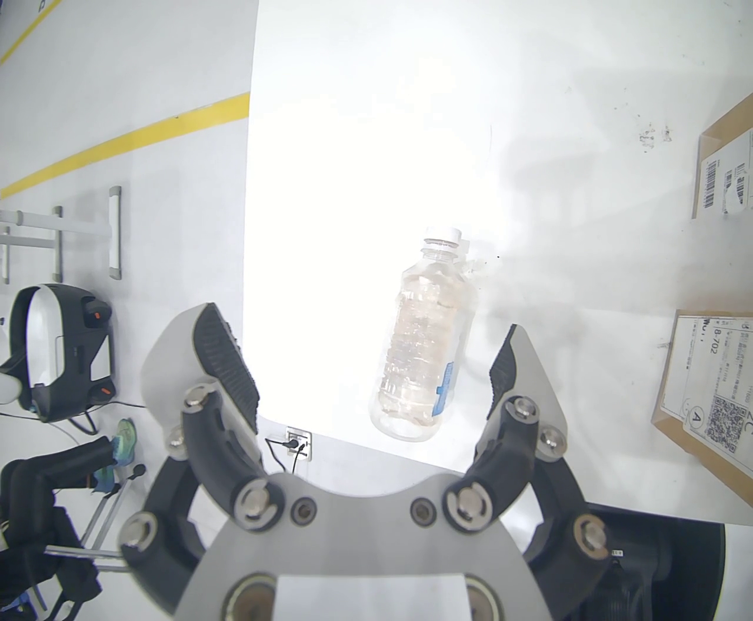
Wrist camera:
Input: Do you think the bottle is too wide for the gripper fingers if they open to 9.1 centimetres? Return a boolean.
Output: False
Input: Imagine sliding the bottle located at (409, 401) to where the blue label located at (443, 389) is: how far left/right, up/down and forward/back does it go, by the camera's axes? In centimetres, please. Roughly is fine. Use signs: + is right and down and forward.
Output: (+2, -3, -5)
